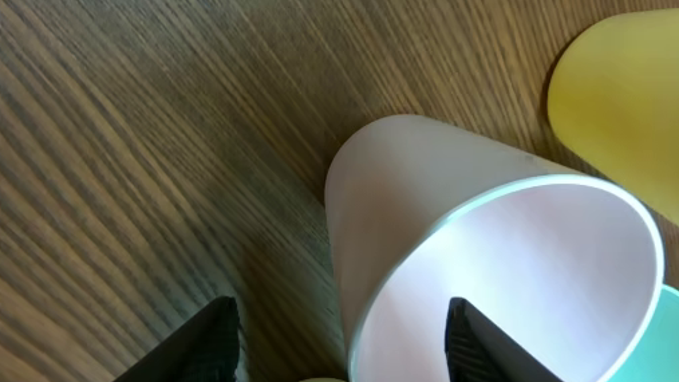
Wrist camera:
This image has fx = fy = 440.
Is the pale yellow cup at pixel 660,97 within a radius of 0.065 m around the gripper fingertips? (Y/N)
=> N
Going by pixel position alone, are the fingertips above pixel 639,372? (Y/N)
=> Y
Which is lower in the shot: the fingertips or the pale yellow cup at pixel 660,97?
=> the fingertips
